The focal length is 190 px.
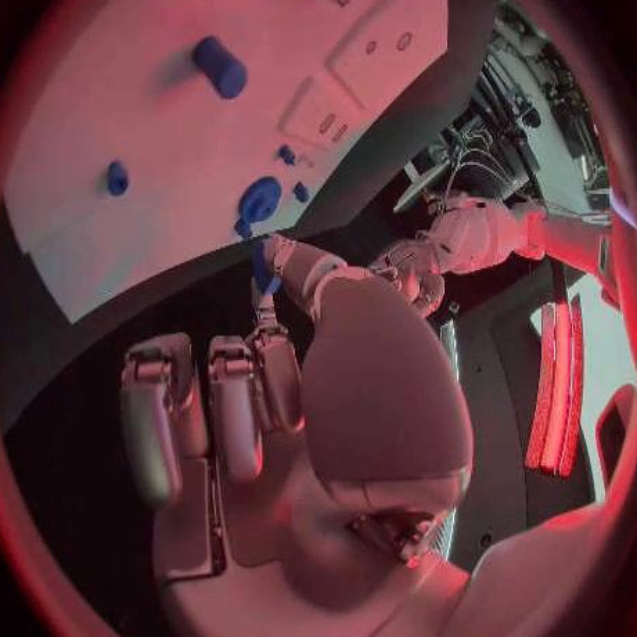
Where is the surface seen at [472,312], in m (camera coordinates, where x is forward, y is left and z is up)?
(2.125, -2.178, 0.071)

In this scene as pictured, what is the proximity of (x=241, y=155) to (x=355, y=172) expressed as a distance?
298 millimetres

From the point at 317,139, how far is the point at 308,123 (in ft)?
0.11

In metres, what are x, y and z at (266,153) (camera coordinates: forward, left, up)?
(0.164, 0.054, 0.141)

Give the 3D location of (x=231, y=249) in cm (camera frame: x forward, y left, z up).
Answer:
(29.6, 15.0, 9.6)

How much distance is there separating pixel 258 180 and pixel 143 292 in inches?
7.77

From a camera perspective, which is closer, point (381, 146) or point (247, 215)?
point (247, 215)

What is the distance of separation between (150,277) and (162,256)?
4.2 cm

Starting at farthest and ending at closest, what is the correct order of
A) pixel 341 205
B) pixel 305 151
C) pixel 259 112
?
pixel 341 205 > pixel 305 151 > pixel 259 112

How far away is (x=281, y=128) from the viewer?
145 mm

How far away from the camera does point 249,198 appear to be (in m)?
0.20

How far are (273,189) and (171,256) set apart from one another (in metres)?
0.14

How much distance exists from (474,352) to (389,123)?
2.29m

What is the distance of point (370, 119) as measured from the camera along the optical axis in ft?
0.70

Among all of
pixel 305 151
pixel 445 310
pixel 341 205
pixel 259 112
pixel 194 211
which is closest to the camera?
pixel 259 112

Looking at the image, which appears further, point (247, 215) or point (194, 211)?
point (247, 215)

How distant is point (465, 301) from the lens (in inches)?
87.32

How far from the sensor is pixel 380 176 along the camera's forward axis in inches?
19.21

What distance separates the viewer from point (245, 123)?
0.382 feet

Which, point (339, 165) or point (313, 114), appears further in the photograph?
point (339, 165)

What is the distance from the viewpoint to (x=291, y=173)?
22.7 centimetres

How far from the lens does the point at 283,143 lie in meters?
0.17

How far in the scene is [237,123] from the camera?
4.35 inches
